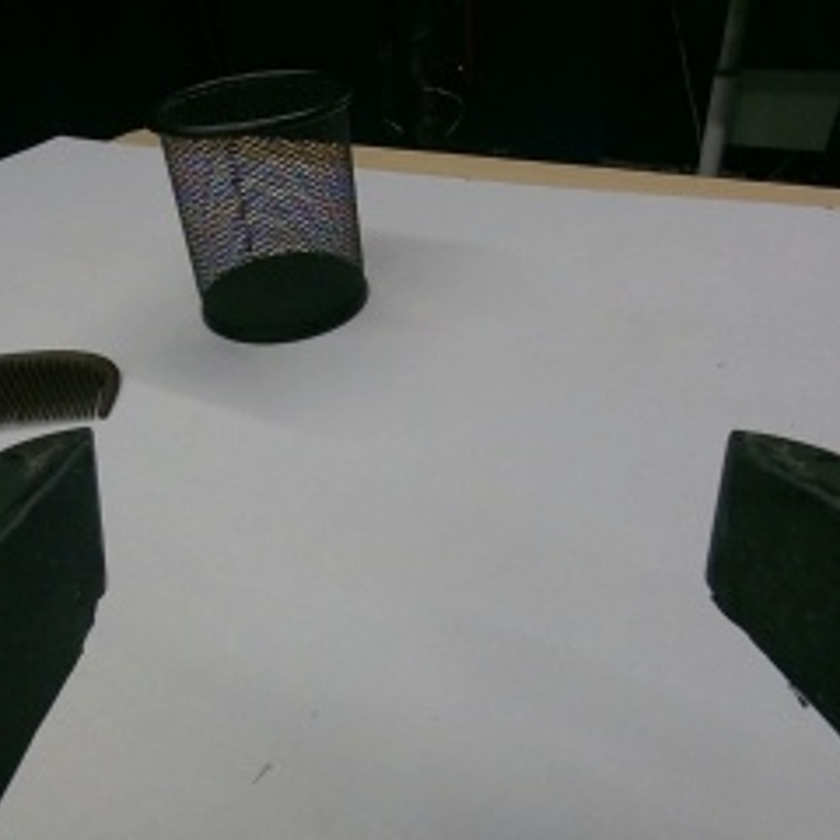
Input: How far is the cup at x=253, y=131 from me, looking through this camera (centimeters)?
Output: 28.8 cm
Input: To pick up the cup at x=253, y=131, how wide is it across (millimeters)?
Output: 76 mm
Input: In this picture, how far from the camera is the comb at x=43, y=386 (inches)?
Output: 13.2 in
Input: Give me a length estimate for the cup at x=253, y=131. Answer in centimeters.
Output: 12.8 cm
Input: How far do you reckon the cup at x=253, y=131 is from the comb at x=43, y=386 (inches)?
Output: 5.7 in
